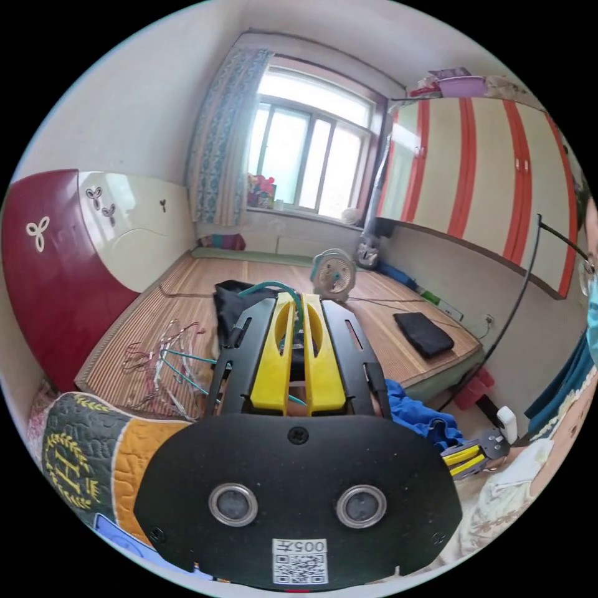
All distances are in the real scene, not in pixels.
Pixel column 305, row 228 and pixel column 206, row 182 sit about 4.8 feet from each other.
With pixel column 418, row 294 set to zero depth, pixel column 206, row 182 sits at -1.2 feet.
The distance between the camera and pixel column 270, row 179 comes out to 6.8 feet.
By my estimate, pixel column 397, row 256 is 8.3 feet from the camera.
